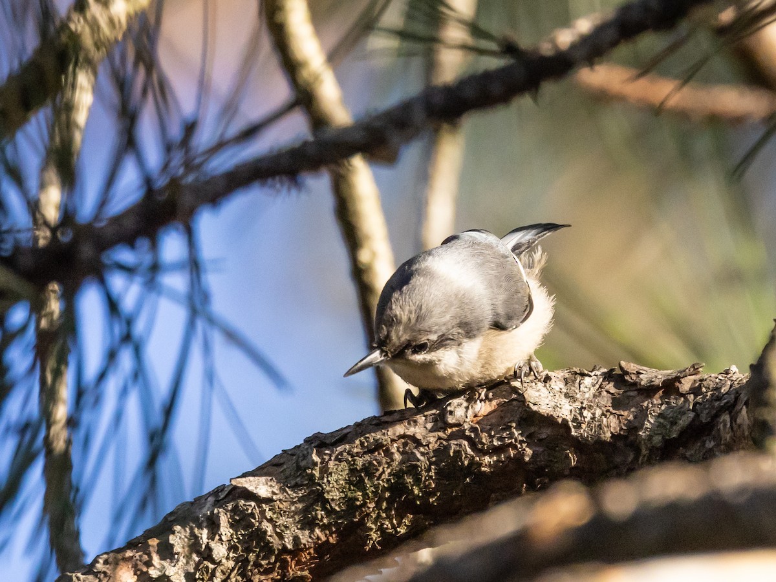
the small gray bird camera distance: 32.9 centimeters.
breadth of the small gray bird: 4.5 centimeters.
